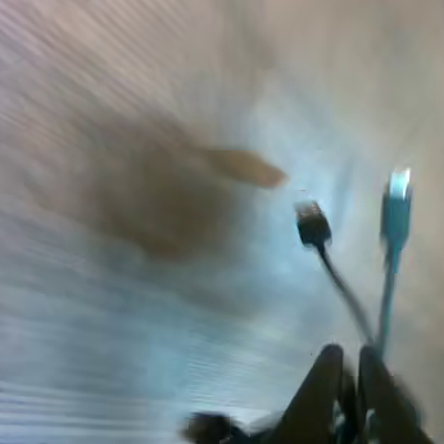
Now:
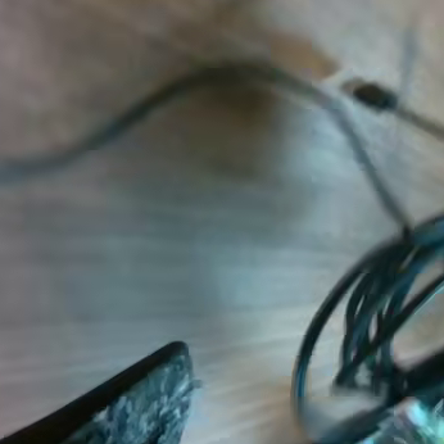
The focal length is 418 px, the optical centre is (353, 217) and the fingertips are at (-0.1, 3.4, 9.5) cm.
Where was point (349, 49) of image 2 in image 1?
[297, 166]
